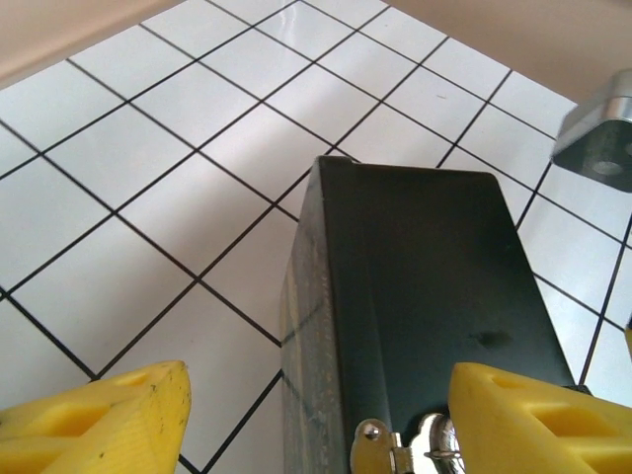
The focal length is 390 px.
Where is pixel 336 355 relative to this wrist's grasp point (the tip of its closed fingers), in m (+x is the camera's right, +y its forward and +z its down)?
(0.006, 0.034, 0.004)

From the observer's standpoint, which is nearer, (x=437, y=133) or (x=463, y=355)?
(x=463, y=355)

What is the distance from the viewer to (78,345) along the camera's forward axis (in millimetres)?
282

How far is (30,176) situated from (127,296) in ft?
0.511

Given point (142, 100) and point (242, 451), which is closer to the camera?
point (242, 451)

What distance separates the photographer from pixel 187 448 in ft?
0.850

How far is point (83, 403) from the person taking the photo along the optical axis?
0.071 metres

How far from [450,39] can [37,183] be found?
542 mm

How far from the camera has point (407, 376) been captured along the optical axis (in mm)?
127

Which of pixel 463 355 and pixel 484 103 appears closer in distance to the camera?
pixel 463 355

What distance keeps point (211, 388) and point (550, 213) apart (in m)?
0.372

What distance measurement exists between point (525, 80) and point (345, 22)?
0.850ft

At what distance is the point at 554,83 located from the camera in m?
0.536

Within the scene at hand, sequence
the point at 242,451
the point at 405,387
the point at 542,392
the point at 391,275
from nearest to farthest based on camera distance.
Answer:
the point at 542,392, the point at 405,387, the point at 391,275, the point at 242,451

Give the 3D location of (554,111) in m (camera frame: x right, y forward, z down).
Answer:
(0.310, 0.499, -0.165)

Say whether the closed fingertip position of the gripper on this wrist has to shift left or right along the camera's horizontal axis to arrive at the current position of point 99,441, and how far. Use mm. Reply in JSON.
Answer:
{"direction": "left", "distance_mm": 34}

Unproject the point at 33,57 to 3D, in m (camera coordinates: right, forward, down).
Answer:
(-0.305, 0.420, -0.197)

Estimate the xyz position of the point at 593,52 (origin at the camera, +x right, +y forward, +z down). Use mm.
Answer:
(375, 518, -250)

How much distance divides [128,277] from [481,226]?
26.8 centimetres

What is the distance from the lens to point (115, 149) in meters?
0.376

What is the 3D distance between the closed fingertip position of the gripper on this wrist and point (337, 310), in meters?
0.042

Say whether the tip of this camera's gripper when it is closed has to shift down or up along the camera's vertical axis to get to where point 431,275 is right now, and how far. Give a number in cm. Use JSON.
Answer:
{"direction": "up", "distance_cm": 2.1}

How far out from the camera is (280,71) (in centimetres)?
46.6

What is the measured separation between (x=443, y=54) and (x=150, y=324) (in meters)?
0.497

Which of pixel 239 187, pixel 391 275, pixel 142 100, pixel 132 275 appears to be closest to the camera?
pixel 391 275

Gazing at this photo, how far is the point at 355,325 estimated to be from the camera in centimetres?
13.3

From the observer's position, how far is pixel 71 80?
1.361 ft
